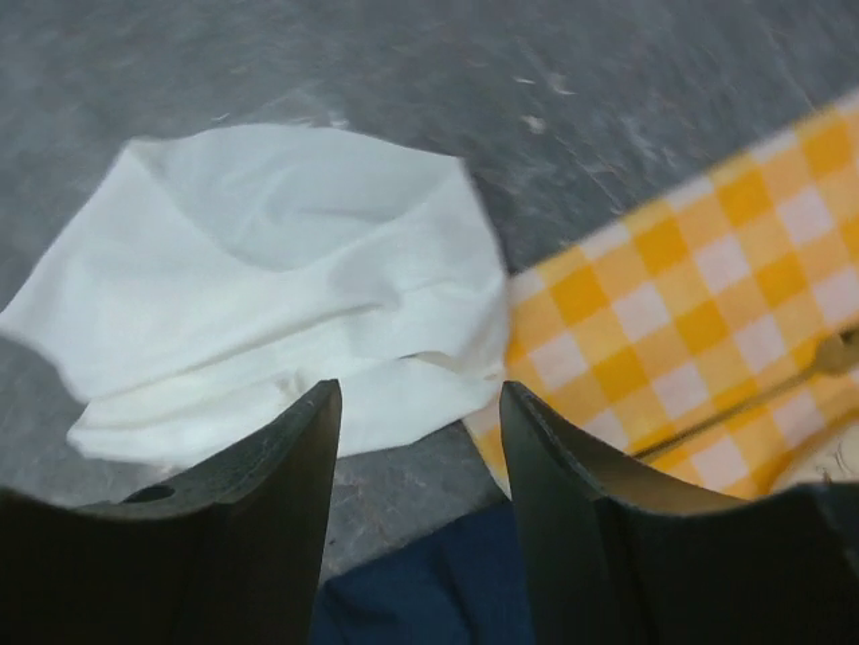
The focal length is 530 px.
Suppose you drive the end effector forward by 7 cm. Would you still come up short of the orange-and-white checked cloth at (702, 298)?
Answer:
yes
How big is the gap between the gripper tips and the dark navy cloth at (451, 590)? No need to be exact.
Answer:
approximately 18 cm
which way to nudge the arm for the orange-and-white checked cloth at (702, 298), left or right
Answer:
right
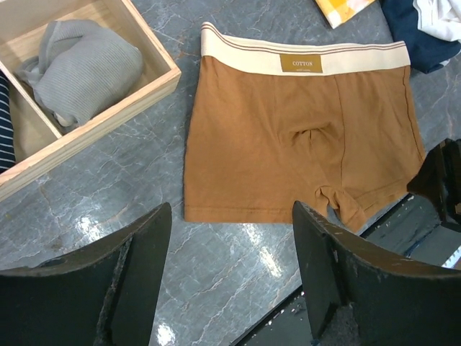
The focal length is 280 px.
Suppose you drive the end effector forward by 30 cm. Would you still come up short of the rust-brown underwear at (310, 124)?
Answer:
no
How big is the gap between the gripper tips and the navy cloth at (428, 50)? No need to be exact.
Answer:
approximately 42 cm
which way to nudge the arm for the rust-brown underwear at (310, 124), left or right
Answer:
right
